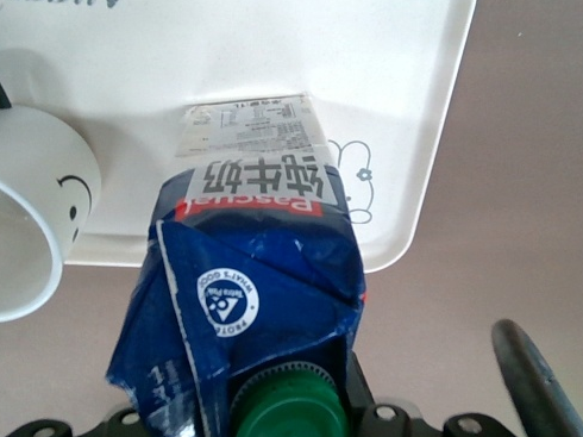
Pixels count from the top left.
Where along the depth axis is the milk at (255, 311), counting from the camera?
115 mm
Taking depth into account, what's the distance between the milk at (255, 311) and the point at (26, 319)?
325 mm
Which of the point at (367, 228) and the point at (296, 298) is at the greater distance from the camera?
The point at (367, 228)
is the point at (332, 369) nearer to camera compared to the point at (420, 391)
Yes
